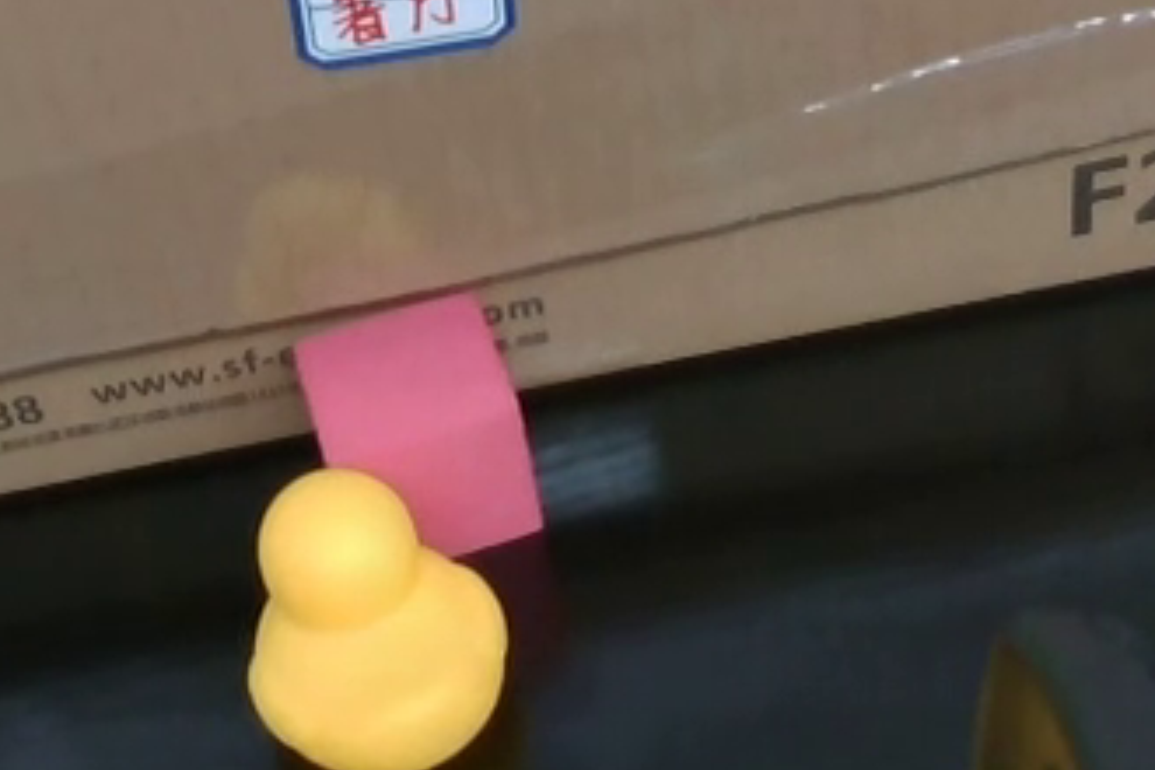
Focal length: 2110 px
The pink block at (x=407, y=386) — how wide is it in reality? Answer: ~3.6 cm
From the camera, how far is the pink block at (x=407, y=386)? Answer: ~39.9 cm
